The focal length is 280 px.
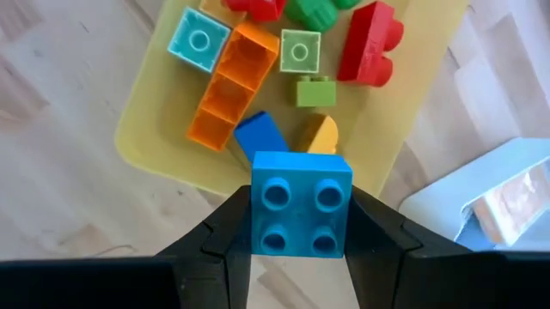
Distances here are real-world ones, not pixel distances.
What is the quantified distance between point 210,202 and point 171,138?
6.7 centimetres

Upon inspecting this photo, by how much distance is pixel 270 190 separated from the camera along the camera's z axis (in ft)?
0.292

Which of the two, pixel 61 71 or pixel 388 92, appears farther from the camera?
pixel 388 92

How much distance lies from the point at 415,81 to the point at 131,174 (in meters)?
0.279

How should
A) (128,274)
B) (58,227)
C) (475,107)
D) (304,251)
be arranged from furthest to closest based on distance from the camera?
(475,107) > (58,227) > (304,251) > (128,274)

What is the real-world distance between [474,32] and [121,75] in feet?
1.097

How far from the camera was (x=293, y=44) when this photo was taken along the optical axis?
22.3 centimetres

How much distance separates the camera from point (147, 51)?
22.7 cm

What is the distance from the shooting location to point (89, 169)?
235mm

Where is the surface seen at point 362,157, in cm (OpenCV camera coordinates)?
(8.7, 0.4, 27.5)

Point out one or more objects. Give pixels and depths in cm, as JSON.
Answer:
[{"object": "yellow bin", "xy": [159, 129], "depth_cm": 23.9}, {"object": "blue four-stud block", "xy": [300, 214], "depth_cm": 9.0}]

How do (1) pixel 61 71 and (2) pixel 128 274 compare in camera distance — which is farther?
(1) pixel 61 71

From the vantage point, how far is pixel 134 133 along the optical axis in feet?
0.774

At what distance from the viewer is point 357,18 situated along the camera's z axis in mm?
235

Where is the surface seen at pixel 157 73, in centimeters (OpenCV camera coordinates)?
(-9.6, -6.6, 23.1)

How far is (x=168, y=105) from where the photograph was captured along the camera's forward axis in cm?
23.7

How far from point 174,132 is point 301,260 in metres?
0.177

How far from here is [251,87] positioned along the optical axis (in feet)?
0.643
